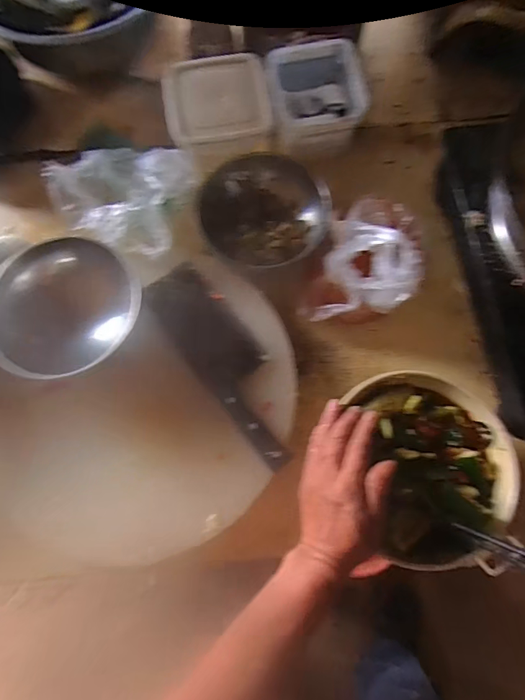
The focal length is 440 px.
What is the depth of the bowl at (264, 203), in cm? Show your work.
Opposite edges: (197, 210), (332, 210)
Physical size ≈ 18.2 cm
Apparent size = 332 − 197 = 135 px
Distance from the camera = focal length × physical size / apparent size = 440 × 18.2 / 135 = 59.3 cm
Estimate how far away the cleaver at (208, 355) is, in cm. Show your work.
Opposite edges: (151, 284), (289, 460)
Physical size ≈ 27.2 cm
Apparent size = √((289 − 151)² + (460 − 284)²) = 224 px
Distance from the camera = focal length × physical size / apparent size = 440 × 27.2 / 224 = 53.4 cm
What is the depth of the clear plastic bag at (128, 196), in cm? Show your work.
Opposite edges: (41, 175), (196, 175)
Physical size ≈ 20.8 cm
Apparent size = 196 − 41 = 155 px
Distance from the camera = focal length × physical size / apparent size = 440 × 20.8 / 155 = 59.0 cm
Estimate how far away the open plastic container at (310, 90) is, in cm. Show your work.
Opposite edges: (315, 40), (315, 156)
Physical size ≈ 16.1 cm
Apparent size = 156 − 40 = 116 px
Distance from the camera = focal length × physical size / apparent size = 440 × 16.1 / 116 = 61.1 cm
